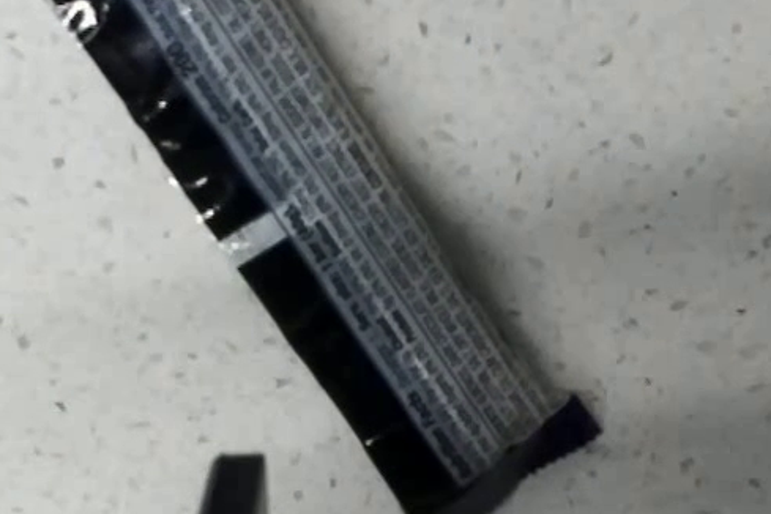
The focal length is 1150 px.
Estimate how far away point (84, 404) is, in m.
0.261
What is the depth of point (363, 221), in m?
0.223
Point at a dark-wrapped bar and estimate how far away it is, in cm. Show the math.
Pixel: (289, 189)
Endpoints: (206, 226), (363, 115)
Span in the image = √((363 − 206)² + (226 − 115)²) = 192 px
Physical span ≈ 3.8 cm
Depth = focal length × physical span / span in the image = 1150 × 3.8 / 192 = 22.8 cm
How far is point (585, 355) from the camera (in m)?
0.249
